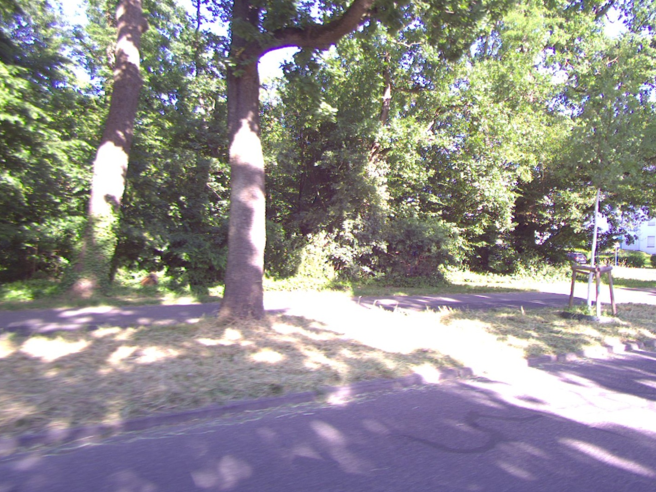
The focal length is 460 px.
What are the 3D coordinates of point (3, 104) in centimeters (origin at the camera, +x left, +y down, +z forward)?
(612, -257, 898)

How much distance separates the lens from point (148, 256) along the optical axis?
13166 millimetres

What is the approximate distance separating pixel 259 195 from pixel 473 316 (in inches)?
176

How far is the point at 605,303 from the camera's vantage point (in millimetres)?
11058

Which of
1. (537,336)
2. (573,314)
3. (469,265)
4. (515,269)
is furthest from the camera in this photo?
(469,265)

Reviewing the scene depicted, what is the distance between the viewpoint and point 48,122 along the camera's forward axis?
405 inches

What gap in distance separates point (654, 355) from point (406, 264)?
10234 mm

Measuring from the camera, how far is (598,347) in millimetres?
7105

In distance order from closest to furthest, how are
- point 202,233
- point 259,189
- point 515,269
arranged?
point 259,189 → point 202,233 → point 515,269

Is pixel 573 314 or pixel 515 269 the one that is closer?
pixel 573 314

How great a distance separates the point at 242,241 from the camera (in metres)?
7.64

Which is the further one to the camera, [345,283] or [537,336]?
[345,283]

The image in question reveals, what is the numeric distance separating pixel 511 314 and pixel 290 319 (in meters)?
4.35

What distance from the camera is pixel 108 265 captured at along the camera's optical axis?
1264 centimetres

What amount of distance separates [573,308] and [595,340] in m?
2.30

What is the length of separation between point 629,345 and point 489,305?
3071mm

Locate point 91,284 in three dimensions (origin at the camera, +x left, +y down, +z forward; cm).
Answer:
(549, 87, 1087)

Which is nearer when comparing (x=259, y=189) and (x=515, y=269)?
(x=259, y=189)

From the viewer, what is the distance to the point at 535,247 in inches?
921

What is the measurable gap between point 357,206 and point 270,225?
358 cm

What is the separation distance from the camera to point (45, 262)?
1399 cm

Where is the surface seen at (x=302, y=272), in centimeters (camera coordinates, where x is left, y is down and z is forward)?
(80, 82, 1457)

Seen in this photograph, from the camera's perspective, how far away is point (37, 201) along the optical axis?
13.5 meters
